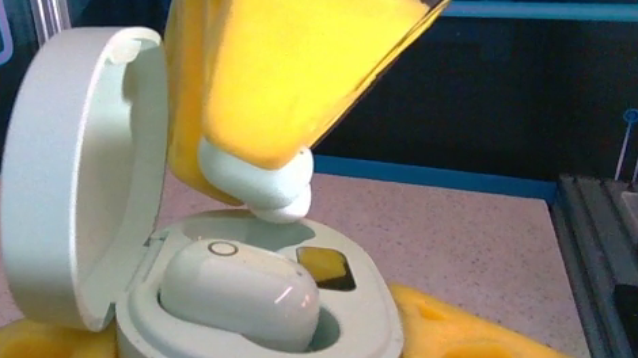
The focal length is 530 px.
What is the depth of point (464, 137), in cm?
68.1
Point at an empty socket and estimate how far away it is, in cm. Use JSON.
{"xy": [285, 232], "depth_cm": 9.5}
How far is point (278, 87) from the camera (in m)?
0.085
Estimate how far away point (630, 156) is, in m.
0.620
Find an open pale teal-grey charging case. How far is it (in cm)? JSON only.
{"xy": [265, 351], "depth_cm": 5.9}
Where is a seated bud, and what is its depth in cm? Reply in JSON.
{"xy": [239, 297], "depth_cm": 6.4}
